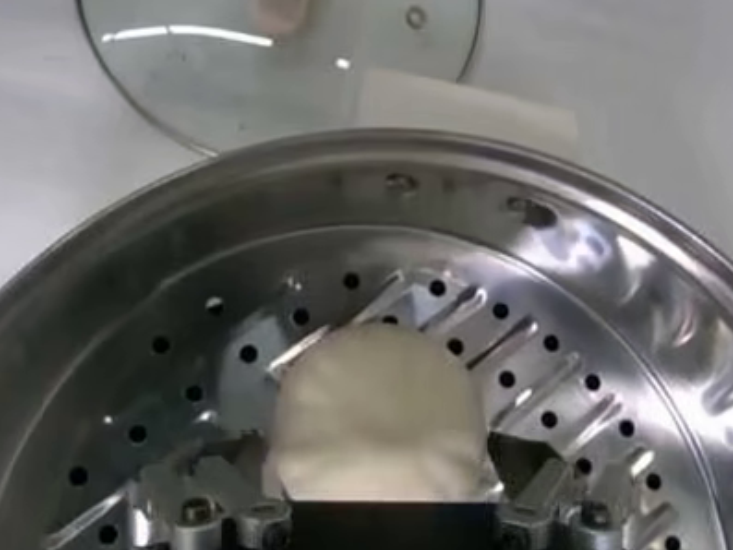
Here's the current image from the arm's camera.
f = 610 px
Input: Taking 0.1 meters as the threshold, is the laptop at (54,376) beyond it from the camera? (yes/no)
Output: not in frame
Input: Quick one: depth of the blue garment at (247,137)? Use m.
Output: not in view
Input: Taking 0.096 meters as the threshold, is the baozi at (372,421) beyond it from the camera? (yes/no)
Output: yes
